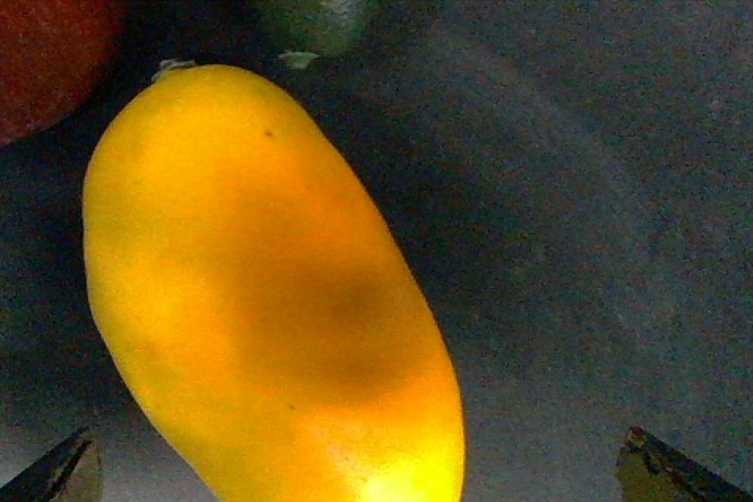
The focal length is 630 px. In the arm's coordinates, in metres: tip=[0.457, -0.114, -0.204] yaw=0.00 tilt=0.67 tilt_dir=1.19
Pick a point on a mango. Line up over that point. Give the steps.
Mango: at (271, 334)
Spot straight below the gripper: (337, 441)
Gap right in the image ≈ -0.011 m
Gap up in the image ≈ 0.018 m
Image right, in the arm's axes = (cos(yaw), sin(yaw)) = (cos(0.00), sin(0.00)) = (1.000, 0.000)
Image up, in the arm's axes = (-sin(yaw), cos(yaw)) = (0.000, 1.000)
Move = gap right × image right + gap up × image up = -0.011 × (1.000, 0.000) + 0.018 × (0.000, 1.000) = (-0.011, 0.018) m
Target = tip + move = (0.457, -0.114) + (-0.011, 0.018) = (0.446, -0.096) m
Distance to move = √((-0.011)² + 0.018²) = 0.021 m
Lined up to begin with (within 0.02 m)? 0.021 ≥ 0.02, so no
